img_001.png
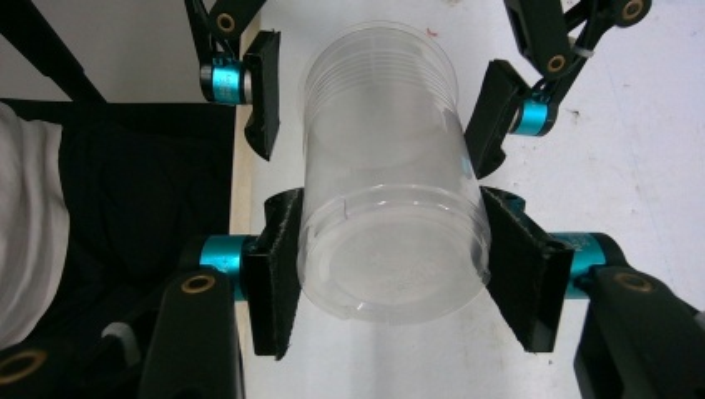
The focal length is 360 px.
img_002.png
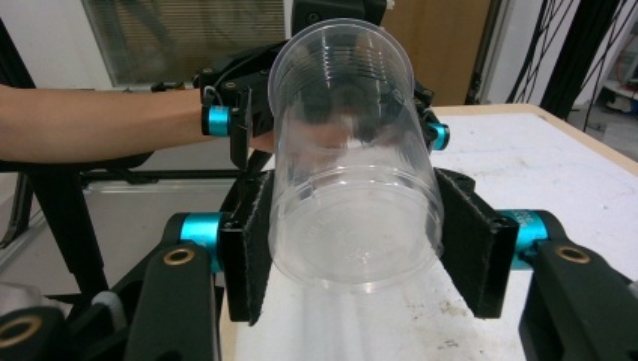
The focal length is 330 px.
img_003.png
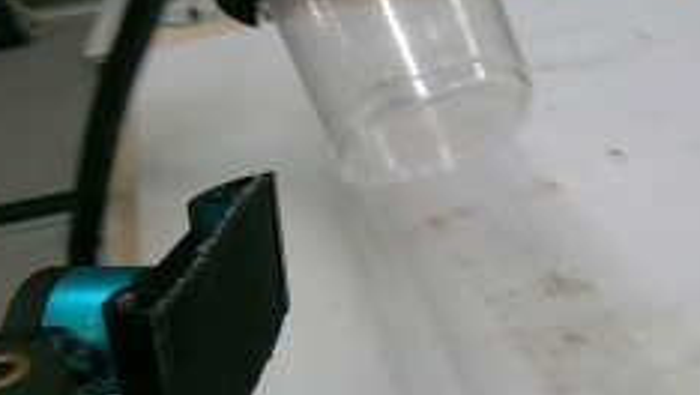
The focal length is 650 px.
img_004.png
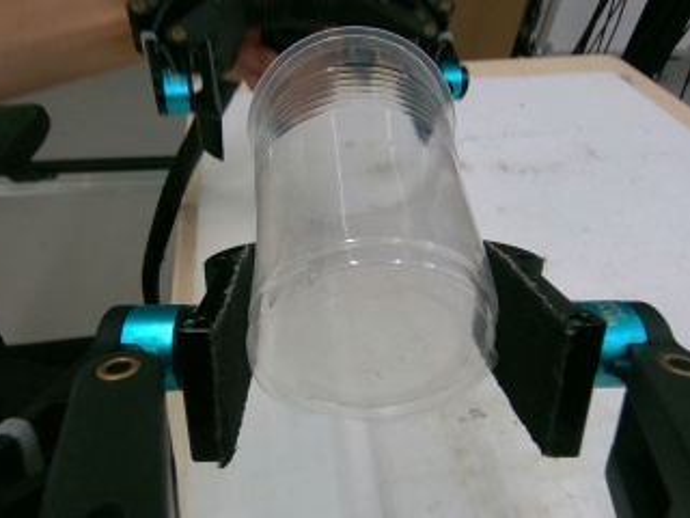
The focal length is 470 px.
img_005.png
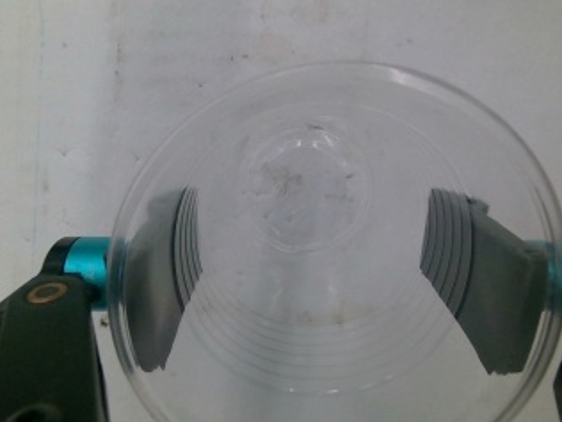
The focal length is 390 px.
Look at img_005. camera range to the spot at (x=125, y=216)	19.1 cm
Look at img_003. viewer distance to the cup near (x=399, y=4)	13.3 cm
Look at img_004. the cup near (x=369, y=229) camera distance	8.3 cm
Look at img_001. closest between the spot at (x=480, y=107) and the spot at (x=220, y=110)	The spot at (x=480, y=107)
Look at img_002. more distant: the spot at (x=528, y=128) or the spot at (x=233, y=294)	The spot at (x=528, y=128)
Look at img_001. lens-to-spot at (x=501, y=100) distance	13.3 cm
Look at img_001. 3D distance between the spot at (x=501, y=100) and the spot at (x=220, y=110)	43.1 cm
